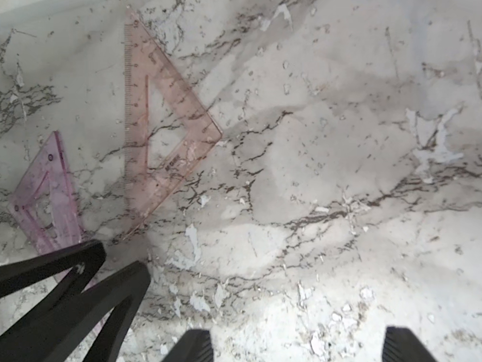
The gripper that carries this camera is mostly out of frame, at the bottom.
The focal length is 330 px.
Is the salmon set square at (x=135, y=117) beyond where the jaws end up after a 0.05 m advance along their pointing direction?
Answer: Yes
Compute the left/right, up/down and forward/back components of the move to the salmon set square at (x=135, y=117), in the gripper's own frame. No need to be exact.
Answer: 0.09 m to the left, 0.03 m up and 0.11 m forward
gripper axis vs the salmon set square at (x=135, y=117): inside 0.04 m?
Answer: No
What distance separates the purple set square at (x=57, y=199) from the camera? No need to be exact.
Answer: 0.21 m
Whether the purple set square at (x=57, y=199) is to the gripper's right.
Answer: No
